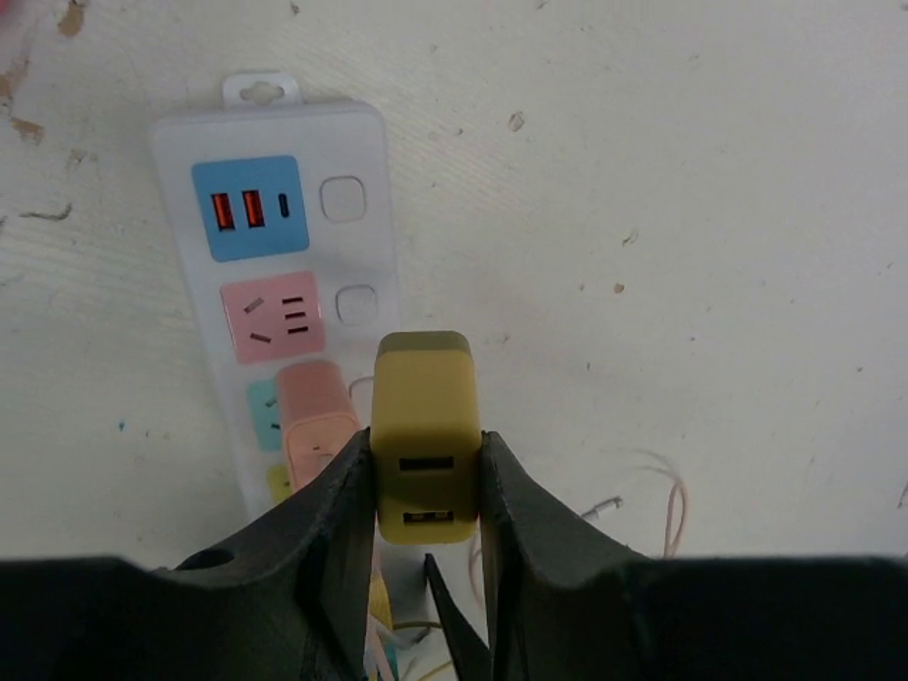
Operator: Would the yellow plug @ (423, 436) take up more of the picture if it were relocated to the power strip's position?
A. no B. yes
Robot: A. no
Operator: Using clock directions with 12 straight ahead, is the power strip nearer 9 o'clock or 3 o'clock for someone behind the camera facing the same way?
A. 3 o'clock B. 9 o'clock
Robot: B. 9 o'clock
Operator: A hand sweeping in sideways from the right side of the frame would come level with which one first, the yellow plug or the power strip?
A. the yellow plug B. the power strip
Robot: A. the yellow plug
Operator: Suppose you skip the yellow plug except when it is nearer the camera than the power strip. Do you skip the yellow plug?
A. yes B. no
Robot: B. no
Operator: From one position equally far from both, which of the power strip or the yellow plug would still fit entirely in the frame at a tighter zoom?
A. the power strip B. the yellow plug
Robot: B. the yellow plug
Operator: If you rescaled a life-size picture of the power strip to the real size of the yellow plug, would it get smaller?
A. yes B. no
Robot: A. yes
